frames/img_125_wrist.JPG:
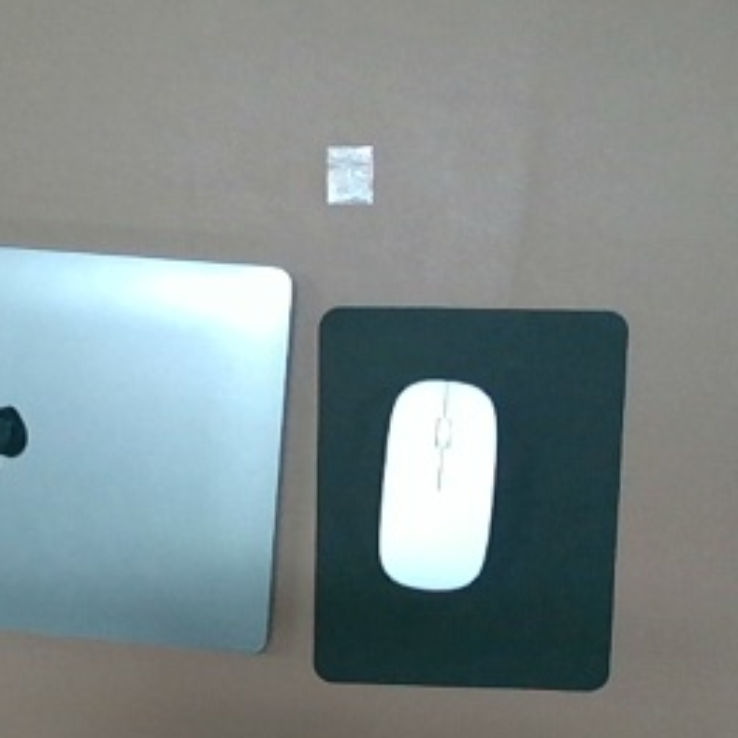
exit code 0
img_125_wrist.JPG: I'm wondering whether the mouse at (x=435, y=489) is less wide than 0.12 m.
Yes

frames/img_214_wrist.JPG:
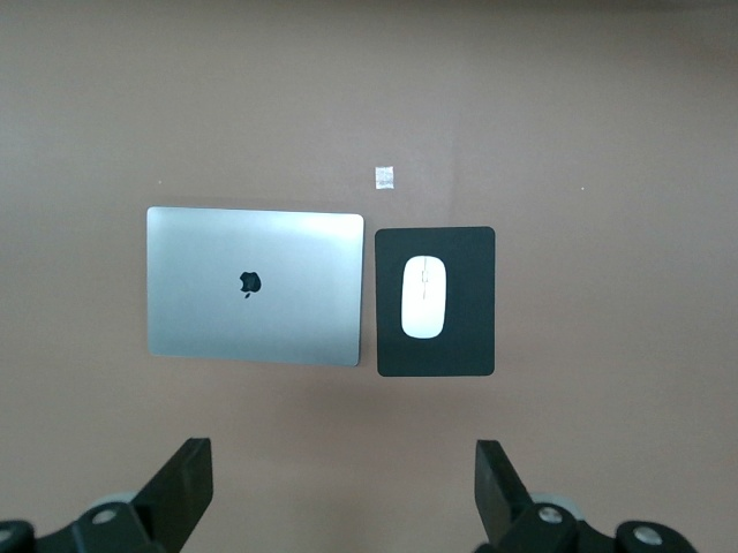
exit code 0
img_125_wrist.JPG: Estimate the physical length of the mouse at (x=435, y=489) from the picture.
Around 0.114 m long.

